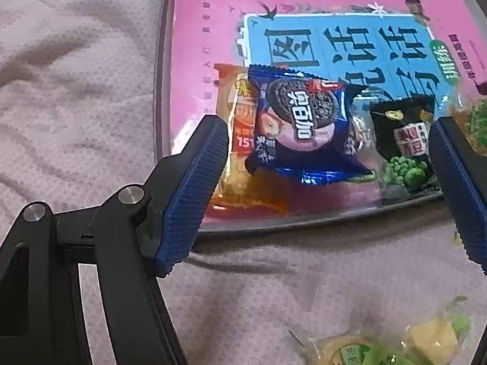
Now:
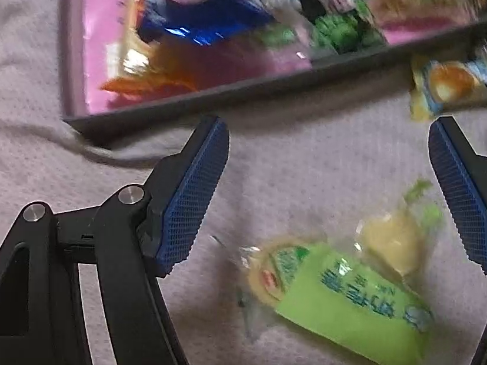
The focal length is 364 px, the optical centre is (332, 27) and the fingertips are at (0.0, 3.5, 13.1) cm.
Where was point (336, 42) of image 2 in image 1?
[407, 180]
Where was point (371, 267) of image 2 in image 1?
[412, 361]
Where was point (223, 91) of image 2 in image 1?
[309, 218]
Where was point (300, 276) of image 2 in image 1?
out of view
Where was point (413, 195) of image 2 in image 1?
[450, 305]
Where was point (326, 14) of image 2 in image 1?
[401, 155]
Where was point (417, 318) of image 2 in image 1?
out of view
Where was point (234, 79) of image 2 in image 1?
[318, 206]
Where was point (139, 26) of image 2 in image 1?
[243, 156]
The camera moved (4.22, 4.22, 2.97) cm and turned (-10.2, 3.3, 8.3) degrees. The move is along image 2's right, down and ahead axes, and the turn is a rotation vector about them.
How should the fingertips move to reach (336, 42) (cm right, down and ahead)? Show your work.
Match in image 1: (407, 180)
Lens distortion: too large to triangulate
Estimated depth: about 19.2 cm
Right of the camera = (x - centre x) * depth / focal length = (336 - 332) * 19.2 / 364 = 0.2 cm
Down from the camera = (y - centre y) * depth / focal length = (42 - 27) * 19.2 / 364 = 0.8 cm
From the fingertips = (right, down, depth) - fingertips = (0.2, 0.8, 19.2) - (0.0, 3.5, 13.1) = (0.2, -2.7, 6.1) cm
Would closing now pinch that exact spot? no
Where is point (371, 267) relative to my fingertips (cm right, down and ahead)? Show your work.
Match in image 1: (412, 361)
Lens distortion: too large to triangulate
Estimated depth: about 13.3 cm
Right of the camera: about 1.7 cm
Down from the camera: about 10.5 cm
From the fingertips = (right, down, depth) - fingertips = (1.7, 10.5, 13.3) - (0.0, 3.5, 13.1) = (1.7, 7.0, 0.2) cm
Would closing now pinch that exact spot? no
